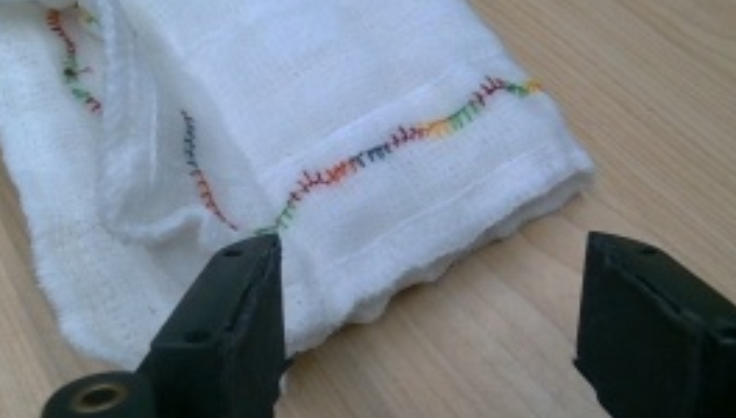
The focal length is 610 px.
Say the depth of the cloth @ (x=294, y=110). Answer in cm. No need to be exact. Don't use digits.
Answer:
Seventeen centimetres
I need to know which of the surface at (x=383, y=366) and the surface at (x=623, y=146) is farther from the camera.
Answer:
The surface at (x=623, y=146)
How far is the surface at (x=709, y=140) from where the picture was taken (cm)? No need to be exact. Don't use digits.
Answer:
Twenty centimetres
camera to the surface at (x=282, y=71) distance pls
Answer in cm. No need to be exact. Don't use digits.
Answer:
Seventeen centimetres
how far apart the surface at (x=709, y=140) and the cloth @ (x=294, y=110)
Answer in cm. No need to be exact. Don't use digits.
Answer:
Fourteen centimetres
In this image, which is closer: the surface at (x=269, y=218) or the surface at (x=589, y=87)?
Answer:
The surface at (x=269, y=218)
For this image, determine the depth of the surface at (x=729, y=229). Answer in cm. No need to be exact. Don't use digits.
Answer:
Eighteen centimetres
